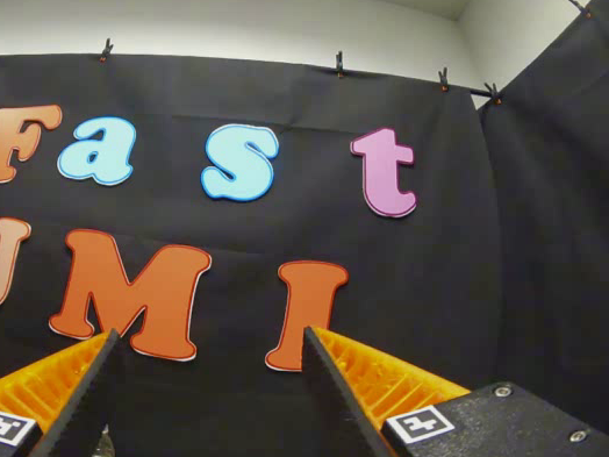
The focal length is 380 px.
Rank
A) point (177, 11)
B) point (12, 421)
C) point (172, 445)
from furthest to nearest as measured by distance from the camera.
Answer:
1. point (177, 11)
2. point (172, 445)
3. point (12, 421)

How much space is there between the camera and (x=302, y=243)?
77.6 centimetres

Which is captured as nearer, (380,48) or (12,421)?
(12,421)

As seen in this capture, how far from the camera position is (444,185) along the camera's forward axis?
895 millimetres

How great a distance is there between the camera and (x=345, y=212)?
81.4 centimetres

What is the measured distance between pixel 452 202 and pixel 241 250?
20.44 inches

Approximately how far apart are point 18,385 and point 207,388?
2.187 feet

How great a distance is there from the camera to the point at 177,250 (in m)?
0.720

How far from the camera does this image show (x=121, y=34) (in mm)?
1527

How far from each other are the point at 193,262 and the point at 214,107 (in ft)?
1.332

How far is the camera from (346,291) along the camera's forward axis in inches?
30.54

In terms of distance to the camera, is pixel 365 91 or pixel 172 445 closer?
pixel 172 445

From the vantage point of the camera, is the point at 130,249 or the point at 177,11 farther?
the point at 177,11

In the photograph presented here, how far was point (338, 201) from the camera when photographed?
81.3cm

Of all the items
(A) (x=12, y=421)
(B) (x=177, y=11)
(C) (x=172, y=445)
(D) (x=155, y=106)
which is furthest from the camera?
(B) (x=177, y=11)

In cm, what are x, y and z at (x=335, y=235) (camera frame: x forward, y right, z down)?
(79.8, 6.5, 1.6)

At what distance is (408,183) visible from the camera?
0.870 m

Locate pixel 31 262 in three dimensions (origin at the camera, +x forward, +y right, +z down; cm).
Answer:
(66.0, -56.7, 9.5)

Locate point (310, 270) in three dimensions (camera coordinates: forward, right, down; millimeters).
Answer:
(767, 15, 93)

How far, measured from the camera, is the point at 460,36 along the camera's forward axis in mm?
1972

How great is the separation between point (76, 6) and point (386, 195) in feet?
6.720

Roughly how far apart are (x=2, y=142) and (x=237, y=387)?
2.824 feet

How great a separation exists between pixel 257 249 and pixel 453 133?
634mm
